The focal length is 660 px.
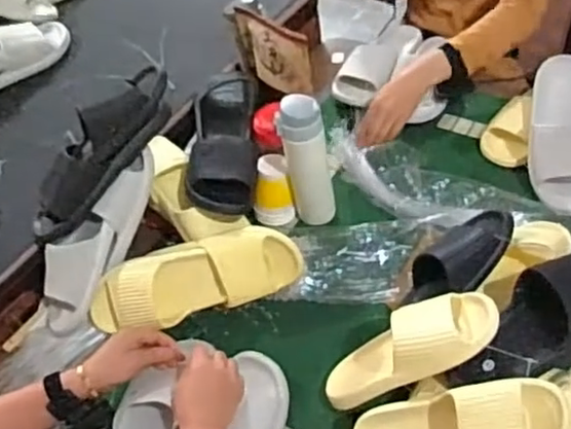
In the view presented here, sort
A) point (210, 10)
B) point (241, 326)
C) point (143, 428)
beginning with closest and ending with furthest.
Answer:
point (143, 428), point (241, 326), point (210, 10)

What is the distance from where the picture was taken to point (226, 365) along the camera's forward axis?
818mm

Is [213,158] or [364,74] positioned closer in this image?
[213,158]

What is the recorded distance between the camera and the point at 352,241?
99.7 cm

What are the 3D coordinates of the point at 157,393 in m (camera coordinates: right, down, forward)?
(-0.162, 0.230, 0.850)

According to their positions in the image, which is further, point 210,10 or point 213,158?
point 210,10

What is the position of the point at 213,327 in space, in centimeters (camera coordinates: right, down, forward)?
(-10.2, 16.4, 95.5)

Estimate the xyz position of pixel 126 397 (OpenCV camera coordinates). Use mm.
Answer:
(-204, 239, 866)

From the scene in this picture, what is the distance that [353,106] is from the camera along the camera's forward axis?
1209 mm

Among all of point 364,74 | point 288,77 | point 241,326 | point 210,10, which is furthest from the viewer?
point 210,10

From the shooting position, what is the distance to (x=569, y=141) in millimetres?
979

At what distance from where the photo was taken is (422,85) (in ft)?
3.487

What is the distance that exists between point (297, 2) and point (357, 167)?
1.243 ft

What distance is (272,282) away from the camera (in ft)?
3.107

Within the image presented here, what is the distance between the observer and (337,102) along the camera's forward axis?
1.239 metres

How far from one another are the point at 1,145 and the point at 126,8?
1.354ft

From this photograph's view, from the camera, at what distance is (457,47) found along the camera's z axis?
3.578 feet

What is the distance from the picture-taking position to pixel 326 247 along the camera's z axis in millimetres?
1025

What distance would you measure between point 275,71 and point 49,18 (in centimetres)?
51.5

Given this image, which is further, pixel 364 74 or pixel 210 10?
pixel 210 10

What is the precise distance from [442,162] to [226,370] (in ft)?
1.688

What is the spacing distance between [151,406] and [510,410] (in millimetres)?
452

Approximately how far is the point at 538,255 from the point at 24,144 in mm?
819
